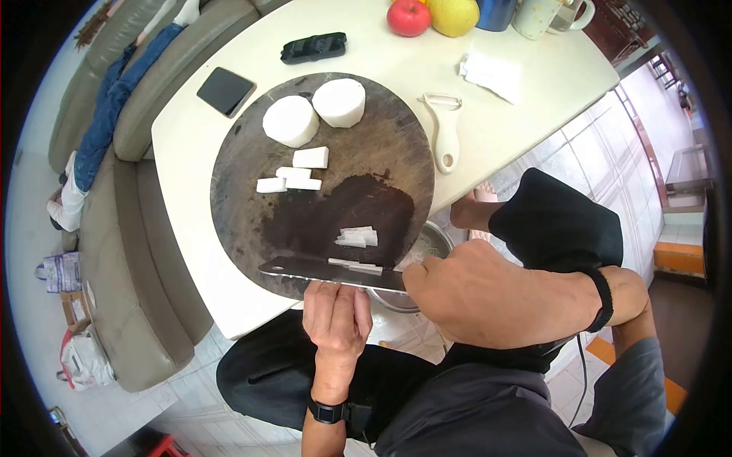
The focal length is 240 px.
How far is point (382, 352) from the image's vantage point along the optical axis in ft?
1.551

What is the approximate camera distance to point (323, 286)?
23.8cm

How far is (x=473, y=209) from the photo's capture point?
0.493 metres

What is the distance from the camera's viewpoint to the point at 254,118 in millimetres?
278

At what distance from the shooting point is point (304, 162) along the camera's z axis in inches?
10.26

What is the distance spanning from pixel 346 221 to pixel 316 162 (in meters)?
0.077

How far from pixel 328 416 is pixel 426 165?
1.158 feet

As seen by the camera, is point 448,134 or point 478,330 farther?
point 448,134

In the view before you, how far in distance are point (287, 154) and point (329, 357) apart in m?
0.264

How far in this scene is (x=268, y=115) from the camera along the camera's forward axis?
0.776 ft

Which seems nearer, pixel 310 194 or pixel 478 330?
pixel 478 330

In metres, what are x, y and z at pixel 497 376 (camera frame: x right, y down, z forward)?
(0.208, 0.212, 0.278)

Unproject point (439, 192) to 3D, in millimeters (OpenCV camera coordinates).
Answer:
(98, -64, 294)

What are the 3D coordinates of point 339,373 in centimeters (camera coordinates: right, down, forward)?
(-3.2, 17.3, 26.9)

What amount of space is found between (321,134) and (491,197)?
2.061 ft

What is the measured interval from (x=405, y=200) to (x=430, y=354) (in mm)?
359

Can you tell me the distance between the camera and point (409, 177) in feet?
0.853

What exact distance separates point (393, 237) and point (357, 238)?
4.1 cm

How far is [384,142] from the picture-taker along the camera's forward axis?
0.262 metres

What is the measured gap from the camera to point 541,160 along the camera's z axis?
67.0 cm
